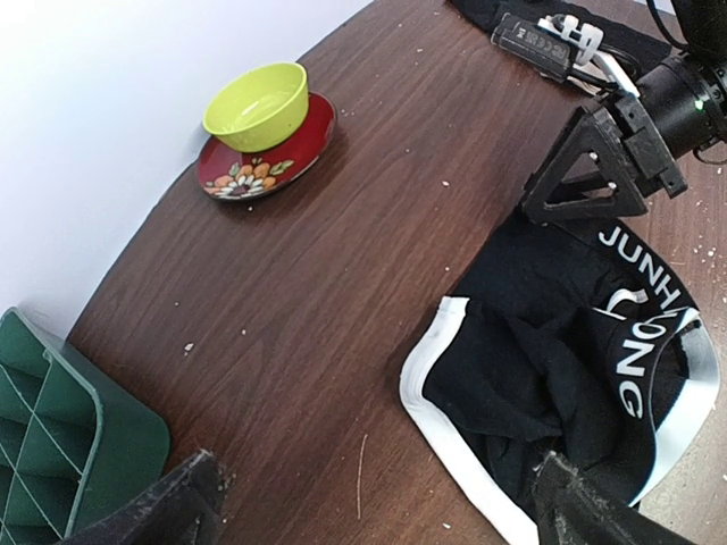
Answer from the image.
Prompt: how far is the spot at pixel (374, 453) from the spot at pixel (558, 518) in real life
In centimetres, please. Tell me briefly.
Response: Approximately 16.3 cm.

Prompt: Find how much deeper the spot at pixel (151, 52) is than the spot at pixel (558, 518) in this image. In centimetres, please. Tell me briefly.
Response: 22.6 cm farther.

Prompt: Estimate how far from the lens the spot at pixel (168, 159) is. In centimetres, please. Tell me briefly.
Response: Roughly 37.8 cm.

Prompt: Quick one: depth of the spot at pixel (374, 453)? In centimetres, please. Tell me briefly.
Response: Roughly 22.4 cm from the viewpoint.

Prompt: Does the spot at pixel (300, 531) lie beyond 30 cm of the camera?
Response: no

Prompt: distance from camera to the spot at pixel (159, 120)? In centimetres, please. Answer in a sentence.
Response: I'd estimate 34.8 cm.

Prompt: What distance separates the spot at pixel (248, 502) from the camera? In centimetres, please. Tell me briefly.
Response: Depth: 22.4 cm.

